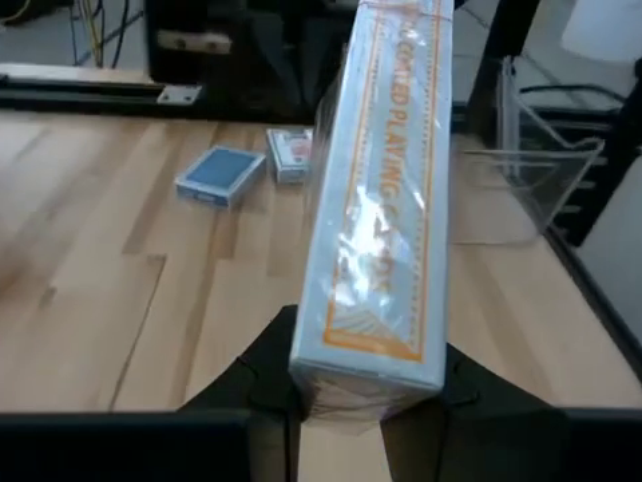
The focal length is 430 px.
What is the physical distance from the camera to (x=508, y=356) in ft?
1.070

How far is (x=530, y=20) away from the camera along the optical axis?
524mm

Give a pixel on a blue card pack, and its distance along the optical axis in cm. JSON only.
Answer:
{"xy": [221, 174], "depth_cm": 45.6}

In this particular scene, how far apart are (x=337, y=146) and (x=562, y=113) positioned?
2.205ft

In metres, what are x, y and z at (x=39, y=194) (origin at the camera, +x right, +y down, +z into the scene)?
(-0.292, -0.048, 0.431)

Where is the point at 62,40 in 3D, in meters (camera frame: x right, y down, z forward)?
(-2.042, -1.578, 3.288)

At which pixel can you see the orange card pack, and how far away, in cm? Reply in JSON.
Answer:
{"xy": [367, 364], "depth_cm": 6.0}

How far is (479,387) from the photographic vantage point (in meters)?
0.066

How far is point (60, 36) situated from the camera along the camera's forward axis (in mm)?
3364

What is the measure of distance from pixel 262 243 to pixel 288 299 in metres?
0.074

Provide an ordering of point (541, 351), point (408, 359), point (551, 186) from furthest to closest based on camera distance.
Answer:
1. point (551, 186)
2. point (541, 351)
3. point (408, 359)

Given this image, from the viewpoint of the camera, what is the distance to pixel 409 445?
0.073 meters

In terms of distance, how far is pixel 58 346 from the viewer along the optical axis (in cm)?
29.5

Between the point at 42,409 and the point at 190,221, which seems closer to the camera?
the point at 42,409

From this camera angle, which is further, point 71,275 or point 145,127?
point 145,127

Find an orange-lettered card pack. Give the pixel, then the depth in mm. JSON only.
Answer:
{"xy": [380, 201], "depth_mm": 73}

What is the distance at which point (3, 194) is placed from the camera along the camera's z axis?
0.425 meters

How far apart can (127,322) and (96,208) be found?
0.160 meters

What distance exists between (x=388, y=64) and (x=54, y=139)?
1.825 ft

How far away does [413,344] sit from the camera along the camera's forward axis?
6.2 centimetres
